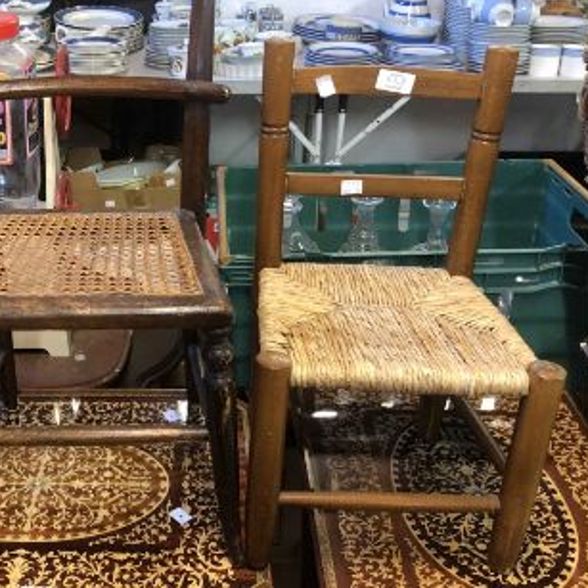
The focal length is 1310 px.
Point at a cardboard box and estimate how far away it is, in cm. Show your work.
Pixel: (115, 196)
Endpoints: (66, 179), (179, 200)
Span in the image = √((179 − 66)² + (200 − 179)²) = 115 px
Actual span ≈ 23.2 cm
Depth = focal length × actual span ÷ span in the image = 1310 × 23.2 ÷ 115 = 264.3 cm
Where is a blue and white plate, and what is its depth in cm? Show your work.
Pixel: (322, 20)
Endpoints: (292, 27), (378, 27)
Span in the image = 378 − 292 = 86 px
Actual span ≈ 18.4 cm
Depth = focal length × actual span ÷ span in the image = 1310 × 18.4 ÷ 86 = 280.3 cm
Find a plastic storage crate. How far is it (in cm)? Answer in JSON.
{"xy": [504, 255], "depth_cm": 224.0}
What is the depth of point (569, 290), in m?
2.263
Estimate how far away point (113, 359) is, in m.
2.265
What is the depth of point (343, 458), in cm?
209.6
